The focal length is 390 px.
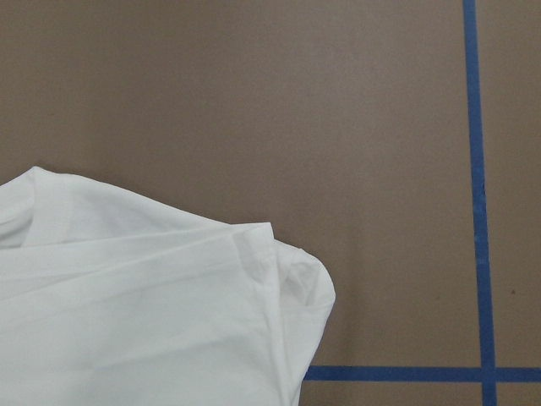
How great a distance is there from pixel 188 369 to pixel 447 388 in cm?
17.9

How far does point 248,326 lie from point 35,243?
167mm

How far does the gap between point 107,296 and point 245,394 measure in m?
0.118

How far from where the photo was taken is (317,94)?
30.1 centimetres

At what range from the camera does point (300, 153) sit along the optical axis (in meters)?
0.294

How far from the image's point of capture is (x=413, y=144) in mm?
295

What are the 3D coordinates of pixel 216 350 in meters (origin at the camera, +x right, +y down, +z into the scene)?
(-0.038, 0.103, 0.270)

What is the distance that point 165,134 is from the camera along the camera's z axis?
0.972 ft

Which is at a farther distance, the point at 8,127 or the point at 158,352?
the point at 8,127

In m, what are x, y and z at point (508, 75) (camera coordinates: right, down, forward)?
(0.184, -0.098, 0.303)

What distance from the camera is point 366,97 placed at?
0.300 meters

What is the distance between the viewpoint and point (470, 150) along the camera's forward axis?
11.58 inches

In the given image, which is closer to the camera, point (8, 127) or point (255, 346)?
point (255, 346)

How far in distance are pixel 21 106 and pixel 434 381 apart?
1.199 feet

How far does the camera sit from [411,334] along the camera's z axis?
0.902 ft

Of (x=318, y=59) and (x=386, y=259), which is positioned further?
(x=318, y=59)

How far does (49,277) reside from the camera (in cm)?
28.0

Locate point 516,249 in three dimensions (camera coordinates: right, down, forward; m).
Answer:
(0.178, 0.035, 0.283)

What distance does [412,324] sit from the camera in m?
0.276

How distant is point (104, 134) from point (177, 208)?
0.081 meters

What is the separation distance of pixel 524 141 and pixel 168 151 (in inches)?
10.59
